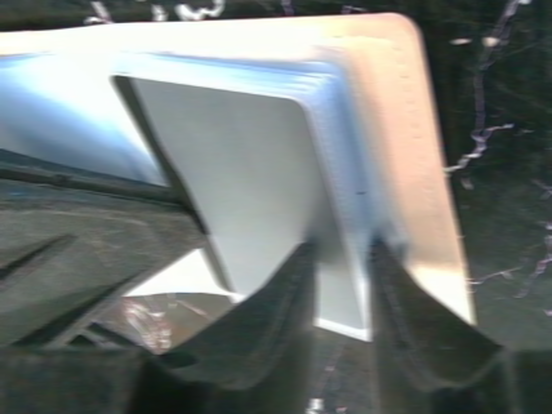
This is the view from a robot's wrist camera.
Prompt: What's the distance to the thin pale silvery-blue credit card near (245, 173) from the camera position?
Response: About 14.0 cm.

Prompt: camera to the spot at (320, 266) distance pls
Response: About 15.5 cm.

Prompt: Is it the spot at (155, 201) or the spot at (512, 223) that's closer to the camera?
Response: The spot at (512, 223).

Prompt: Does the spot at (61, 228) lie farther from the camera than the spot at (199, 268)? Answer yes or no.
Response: No.

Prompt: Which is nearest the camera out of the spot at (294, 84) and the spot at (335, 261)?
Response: The spot at (294, 84).

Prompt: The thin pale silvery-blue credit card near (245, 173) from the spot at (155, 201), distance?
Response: About 3.7 cm.

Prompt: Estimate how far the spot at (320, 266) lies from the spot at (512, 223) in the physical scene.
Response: About 5.4 cm.

